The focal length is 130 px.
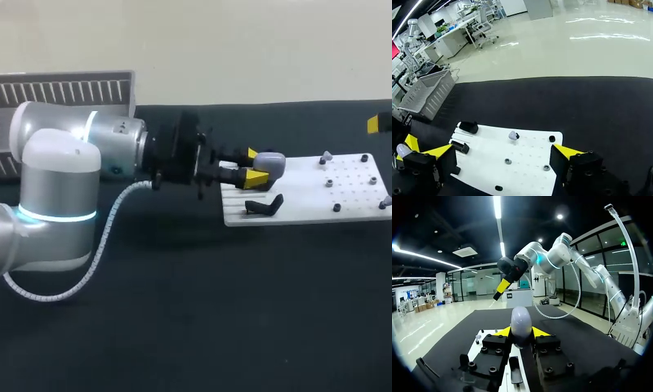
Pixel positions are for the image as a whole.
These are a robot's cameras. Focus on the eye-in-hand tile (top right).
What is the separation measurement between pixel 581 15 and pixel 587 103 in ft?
11.801

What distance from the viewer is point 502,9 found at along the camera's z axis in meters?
4.572

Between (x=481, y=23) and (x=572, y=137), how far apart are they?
343.5cm

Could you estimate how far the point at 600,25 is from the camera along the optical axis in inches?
85.49

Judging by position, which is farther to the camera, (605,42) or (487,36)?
(487,36)

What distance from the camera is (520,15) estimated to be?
4.373 m

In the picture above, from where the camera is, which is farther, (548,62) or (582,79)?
(548,62)

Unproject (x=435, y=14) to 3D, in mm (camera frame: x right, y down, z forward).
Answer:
(-3916, -3988, 4233)

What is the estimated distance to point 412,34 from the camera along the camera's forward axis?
5.481ft

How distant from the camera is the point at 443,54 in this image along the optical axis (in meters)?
3.391

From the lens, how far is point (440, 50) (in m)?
3.276

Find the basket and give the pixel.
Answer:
(430, 88)

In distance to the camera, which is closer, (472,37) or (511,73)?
(511,73)

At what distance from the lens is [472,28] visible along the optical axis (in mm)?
3009

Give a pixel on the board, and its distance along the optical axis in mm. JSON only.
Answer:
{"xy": [509, 168], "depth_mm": 239}

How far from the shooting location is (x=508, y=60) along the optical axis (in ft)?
7.009

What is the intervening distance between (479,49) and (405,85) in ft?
6.527

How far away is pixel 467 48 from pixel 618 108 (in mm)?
3986

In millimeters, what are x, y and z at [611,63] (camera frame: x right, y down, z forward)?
(1166, -445, 1381)
